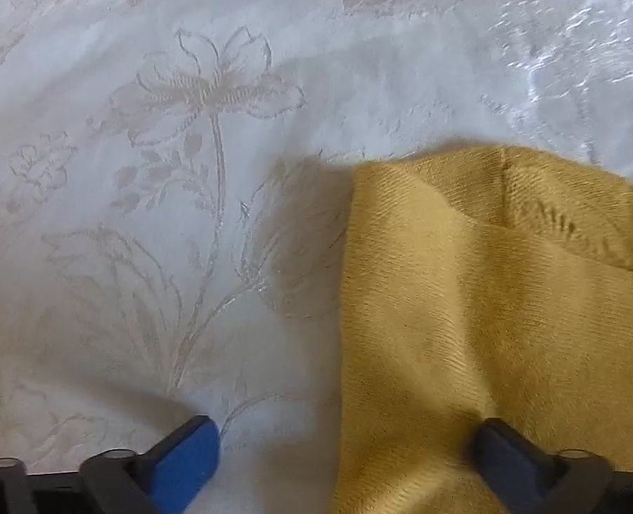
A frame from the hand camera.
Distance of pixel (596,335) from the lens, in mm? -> about 136 millimetres
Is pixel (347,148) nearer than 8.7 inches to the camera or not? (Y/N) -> Y
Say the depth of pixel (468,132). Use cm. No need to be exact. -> about 17 centimetres
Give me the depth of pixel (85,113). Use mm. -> about 187 millimetres
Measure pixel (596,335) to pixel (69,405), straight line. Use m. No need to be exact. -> about 0.16 metres
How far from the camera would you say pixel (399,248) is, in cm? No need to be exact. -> about 14 centimetres
